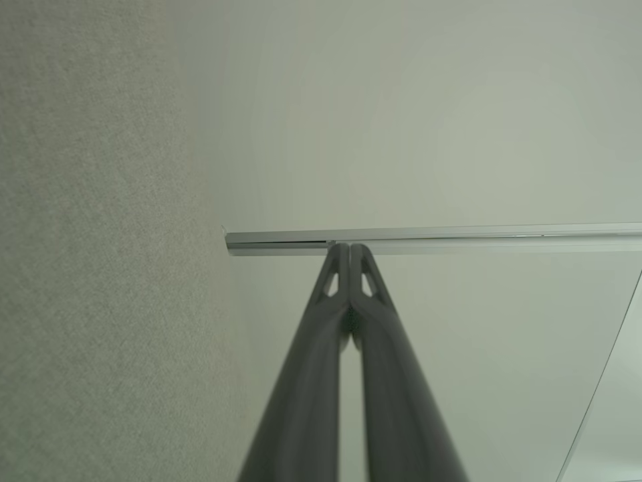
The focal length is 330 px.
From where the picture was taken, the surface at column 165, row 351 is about twenty-eight centimetres away.
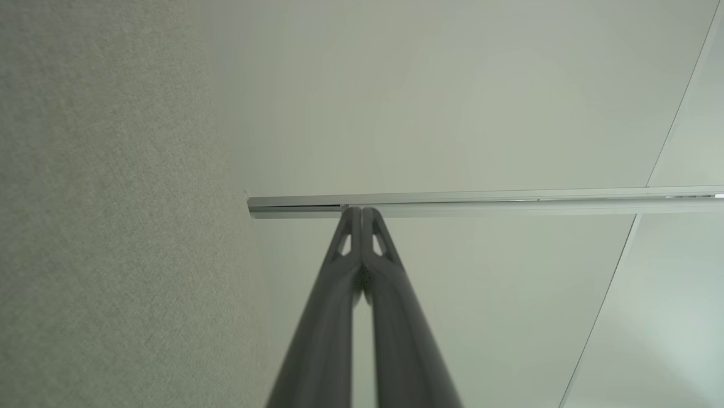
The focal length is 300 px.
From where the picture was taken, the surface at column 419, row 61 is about fifty-nine centimetres away.
